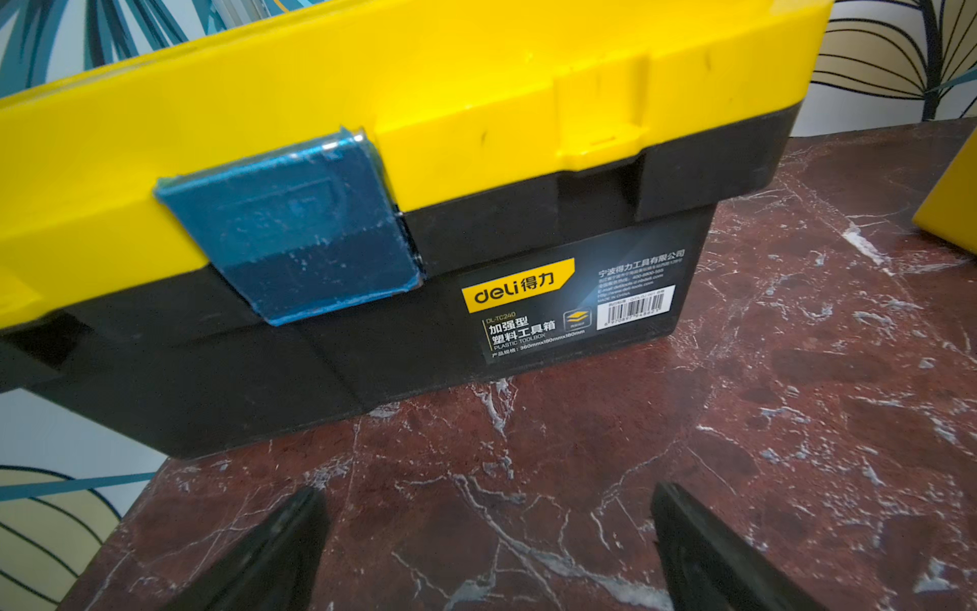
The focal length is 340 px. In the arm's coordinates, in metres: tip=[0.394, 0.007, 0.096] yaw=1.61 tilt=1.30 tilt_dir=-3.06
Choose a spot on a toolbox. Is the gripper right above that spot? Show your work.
Toolbox: at (262, 270)
Going straight down, the gripper lands at: (517, 572)
Offset right in the image ≈ -0.074 m
Offset up in the image ≈ 0.059 m
Image right, in the arm's axes = (cos(yaw), sin(yaw)) = (cos(1.61), sin(1.61)) = (-0.039, 0.999)
Image up, in the arm's axes = (-sin(yaw), cos(yaw)) = (-0.999, -0.039)
Move = offset right × image right + offset up × image up = -0.074 × (-0.039, 0.999) + 0.059 × (-0.999, -0.039) = (-0.056, -0.076) m
Target = tip + move = (0.394, 0.007) + (-0.056, -0.076) = (0.338, -0.069) m
Length of the move = √((-0.056)² + (-0.076)²) = 0.094 m
Lined up (within 0.02 m)? 0.094 ≥ 0.02, so no
